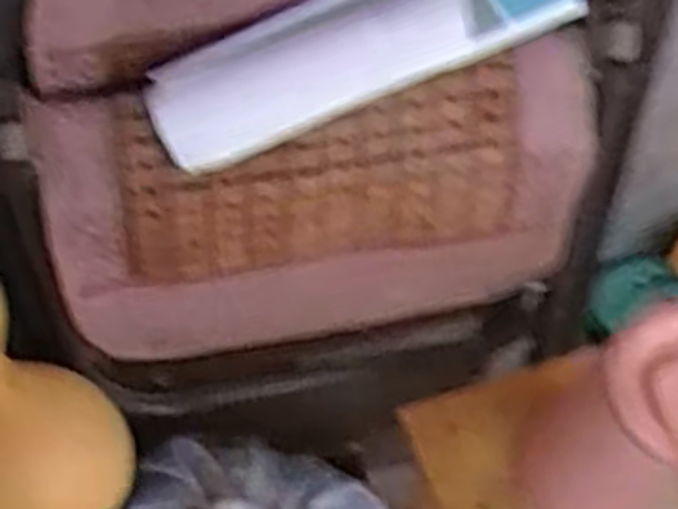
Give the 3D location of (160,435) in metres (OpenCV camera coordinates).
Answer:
(-0.187, 0.190, 1.167)

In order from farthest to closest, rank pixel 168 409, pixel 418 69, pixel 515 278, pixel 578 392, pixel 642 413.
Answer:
pixel 168 409 > pixel 515 278 > pixel 578 392 > pixel 418 69 > pixel 642 413

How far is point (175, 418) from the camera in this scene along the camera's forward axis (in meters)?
1.158

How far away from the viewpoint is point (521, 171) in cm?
88.1

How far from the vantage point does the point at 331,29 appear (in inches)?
32.38

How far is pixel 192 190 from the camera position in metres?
0.857

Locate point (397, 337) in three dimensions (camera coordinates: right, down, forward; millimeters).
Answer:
(59, 84, 1146)

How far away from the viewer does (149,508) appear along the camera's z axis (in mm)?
1134

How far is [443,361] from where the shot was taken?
3.873 feet

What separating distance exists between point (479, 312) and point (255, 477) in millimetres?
281

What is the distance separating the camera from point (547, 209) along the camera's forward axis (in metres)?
0.928

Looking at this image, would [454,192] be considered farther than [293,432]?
No

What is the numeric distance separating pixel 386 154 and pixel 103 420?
34.5 centimetres

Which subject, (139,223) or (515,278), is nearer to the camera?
(139,223)

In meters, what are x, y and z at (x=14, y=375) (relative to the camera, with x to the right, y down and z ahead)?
(-0.271, 0.101, 0.928)

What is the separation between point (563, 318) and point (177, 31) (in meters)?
0.510

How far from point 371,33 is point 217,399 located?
48.7cm

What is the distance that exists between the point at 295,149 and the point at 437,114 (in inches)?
4.31

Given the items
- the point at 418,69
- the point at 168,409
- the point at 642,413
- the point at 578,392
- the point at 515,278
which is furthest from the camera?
the point at 168,409

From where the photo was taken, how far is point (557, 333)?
1.162m

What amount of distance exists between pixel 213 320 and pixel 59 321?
136 mm

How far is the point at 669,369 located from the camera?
729mm
